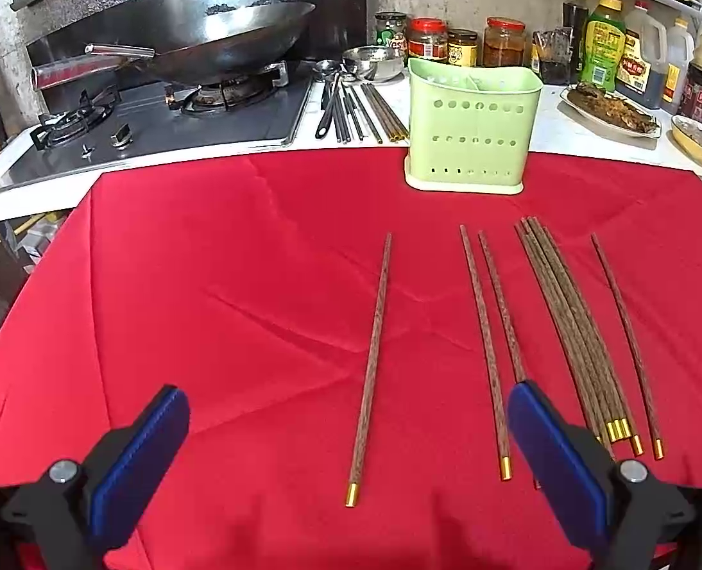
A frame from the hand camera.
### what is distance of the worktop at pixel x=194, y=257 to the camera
Estimated at 382 mm.

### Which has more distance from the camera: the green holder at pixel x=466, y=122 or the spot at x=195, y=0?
The farther one is the spot at x=195, y=0.

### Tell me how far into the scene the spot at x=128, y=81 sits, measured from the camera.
809 mm or so.

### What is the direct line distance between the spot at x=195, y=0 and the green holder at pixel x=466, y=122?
~736 mm

